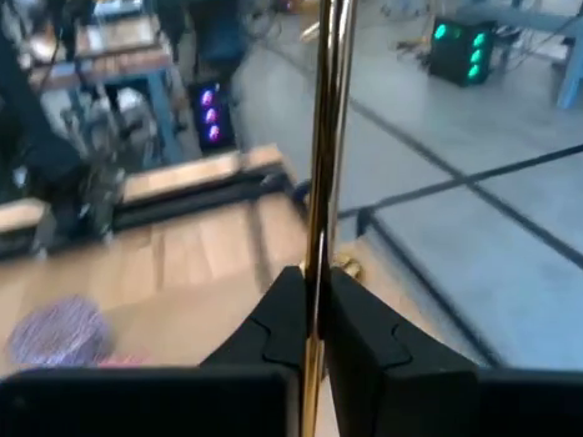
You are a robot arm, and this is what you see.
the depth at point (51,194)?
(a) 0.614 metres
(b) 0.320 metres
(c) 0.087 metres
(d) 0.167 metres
a
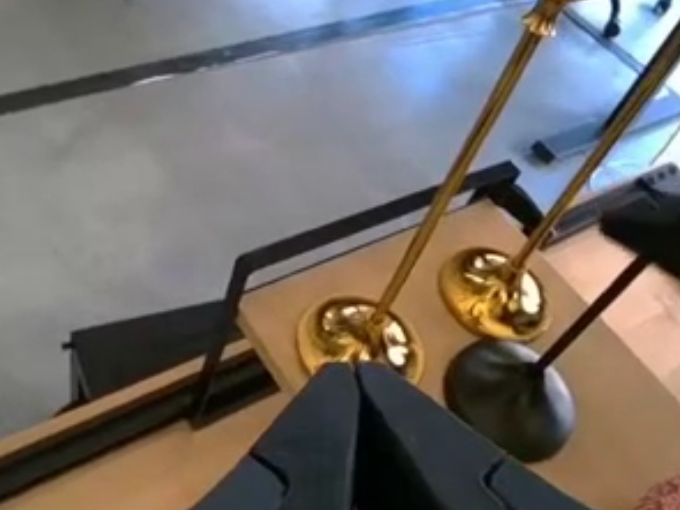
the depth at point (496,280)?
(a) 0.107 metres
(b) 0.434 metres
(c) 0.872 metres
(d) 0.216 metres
b
